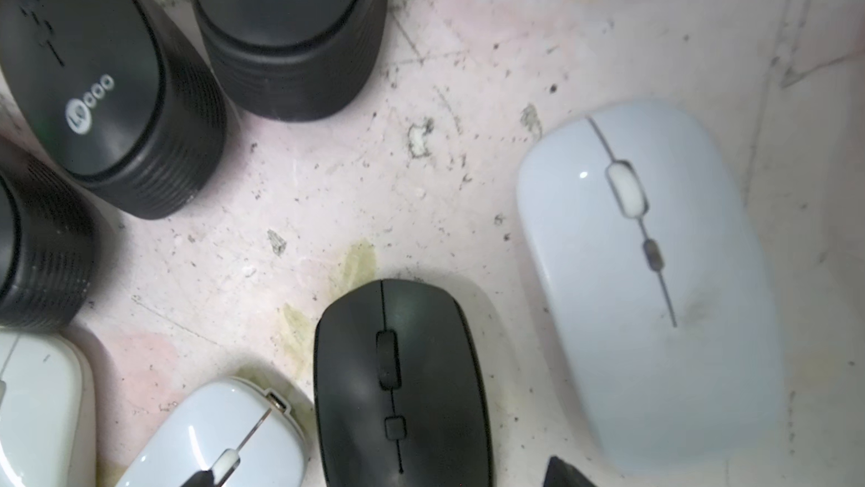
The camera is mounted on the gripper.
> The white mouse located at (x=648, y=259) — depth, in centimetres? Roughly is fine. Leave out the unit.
10
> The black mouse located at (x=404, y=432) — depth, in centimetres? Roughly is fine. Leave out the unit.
12
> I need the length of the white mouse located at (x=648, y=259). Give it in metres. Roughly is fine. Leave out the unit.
0.10
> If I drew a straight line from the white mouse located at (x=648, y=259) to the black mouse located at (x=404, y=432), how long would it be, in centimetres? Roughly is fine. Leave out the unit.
8
